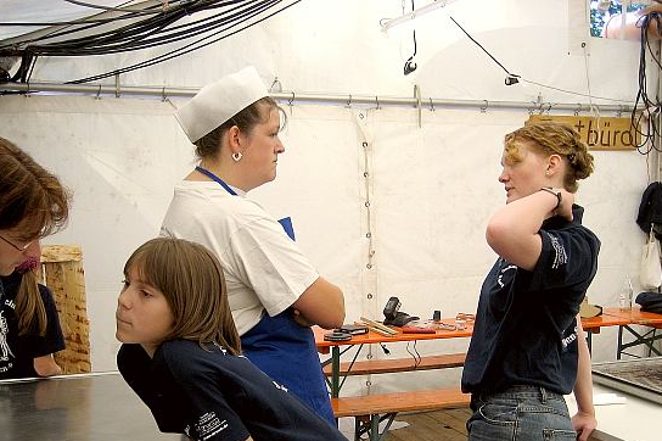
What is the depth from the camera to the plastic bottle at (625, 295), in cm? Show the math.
Edge pixels: (626, 277), (625, 308)
True size across the view: about 23.3 cm
Apparent size = sqrt((626 - 625)^2 + (308 - 277)^2) = 31 px
Focal length: about 760 px
Distance from the camera = focal length * true size / apparent size = 760 * 23.3 / 31 = 571.2 cm
